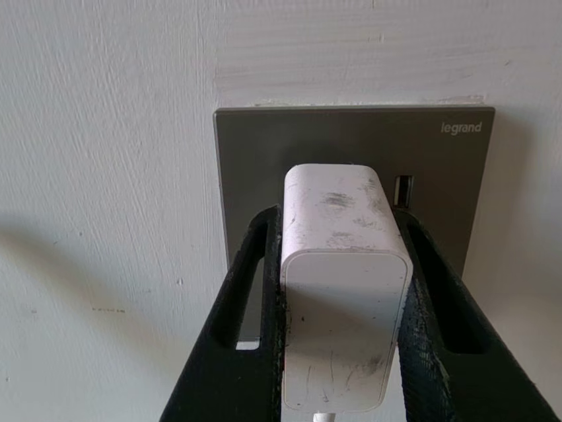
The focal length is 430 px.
Q: Wider than 1 centimeter? I mean the adapter seen at [340, 294].
A: yes
Q: What's the biggest dimension of the adapter seen at [340, 294], in cm? Number only.
A: 7.0
Q: The adapter seen at [340, 294] — depth, in cm? Number only.
A: 9.9
Q: What's the depth of the wall socket seen at [350, 138] in this frame, in cm? Number only.
A: 14.3
